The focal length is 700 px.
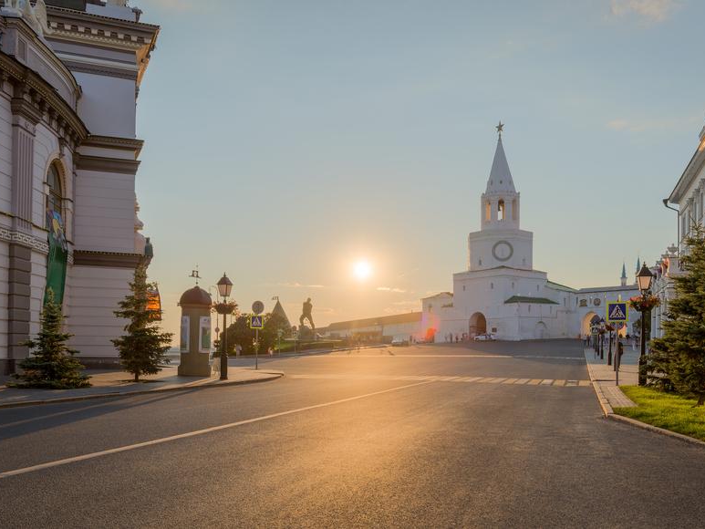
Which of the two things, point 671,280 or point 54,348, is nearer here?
point 671,280

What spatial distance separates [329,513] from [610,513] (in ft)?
8.27

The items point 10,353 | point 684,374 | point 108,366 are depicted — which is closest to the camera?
point 684,374

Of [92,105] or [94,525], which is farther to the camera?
[92,105]

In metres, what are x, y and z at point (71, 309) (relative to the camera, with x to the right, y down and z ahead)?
(-11.92, 1.92, 30.42)

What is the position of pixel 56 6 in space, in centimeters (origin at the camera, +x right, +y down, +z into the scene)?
(-1335, -1163, 3232)

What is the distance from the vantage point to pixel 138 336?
23.0 m

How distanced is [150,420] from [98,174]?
70.3ft

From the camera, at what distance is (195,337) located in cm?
2613

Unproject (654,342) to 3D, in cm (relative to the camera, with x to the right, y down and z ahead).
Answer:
(739, 191, 1682)

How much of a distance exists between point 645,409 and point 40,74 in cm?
2285

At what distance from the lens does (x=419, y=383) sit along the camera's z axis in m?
23.2

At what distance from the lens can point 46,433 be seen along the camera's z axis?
10.6m

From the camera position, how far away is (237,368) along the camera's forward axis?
34683 mm

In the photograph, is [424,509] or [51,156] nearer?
[424,509]

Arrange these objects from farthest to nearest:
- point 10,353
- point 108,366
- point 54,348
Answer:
point 108,366, point 10,353, point 54,348

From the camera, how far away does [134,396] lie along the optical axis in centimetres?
1813

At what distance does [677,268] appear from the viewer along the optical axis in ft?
158

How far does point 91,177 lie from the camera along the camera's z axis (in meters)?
31.3

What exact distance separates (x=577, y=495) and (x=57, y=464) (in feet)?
18.6

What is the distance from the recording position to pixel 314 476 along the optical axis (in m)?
7.55

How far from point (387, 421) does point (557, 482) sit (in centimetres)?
534

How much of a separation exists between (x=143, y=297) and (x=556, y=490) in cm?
1885
